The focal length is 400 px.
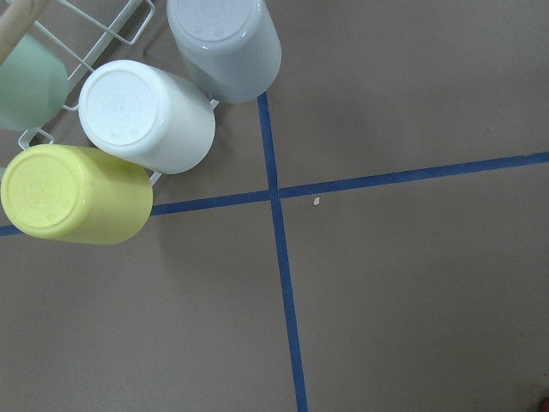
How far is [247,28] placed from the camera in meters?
0.237

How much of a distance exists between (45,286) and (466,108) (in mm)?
441

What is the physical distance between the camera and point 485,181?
36.6 centimetres

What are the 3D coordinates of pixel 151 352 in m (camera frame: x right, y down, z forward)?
(-0.120, 0.140, 0.386)

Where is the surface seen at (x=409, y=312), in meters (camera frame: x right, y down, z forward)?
(0.124, 0.096, 0.368)

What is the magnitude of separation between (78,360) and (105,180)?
0.767 feet

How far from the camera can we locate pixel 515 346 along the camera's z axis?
360 millimetres

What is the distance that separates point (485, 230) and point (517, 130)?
96 mm

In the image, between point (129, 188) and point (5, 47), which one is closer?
point (5, 47)

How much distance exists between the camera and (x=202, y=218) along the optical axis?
1.267 ft

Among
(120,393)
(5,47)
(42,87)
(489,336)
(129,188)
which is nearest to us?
(5,47)

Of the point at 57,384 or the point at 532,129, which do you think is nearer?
the point at 532,129

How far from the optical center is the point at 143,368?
1.268 feet

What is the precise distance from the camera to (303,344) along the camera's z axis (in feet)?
1.231

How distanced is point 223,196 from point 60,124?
0.592 feet

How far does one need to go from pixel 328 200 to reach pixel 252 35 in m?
0.178

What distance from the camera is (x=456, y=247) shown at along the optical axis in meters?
0.367

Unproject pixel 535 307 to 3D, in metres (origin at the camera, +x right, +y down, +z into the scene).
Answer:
(0.236, 0.090, 0.359)

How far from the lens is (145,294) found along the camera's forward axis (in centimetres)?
38.8

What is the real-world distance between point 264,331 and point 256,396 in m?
0.061

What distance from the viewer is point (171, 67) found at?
0.391 metres

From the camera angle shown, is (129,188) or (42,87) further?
(42,87)

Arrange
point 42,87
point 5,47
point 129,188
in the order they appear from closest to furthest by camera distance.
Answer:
point 5,47 → point 129,188 → point 42,87
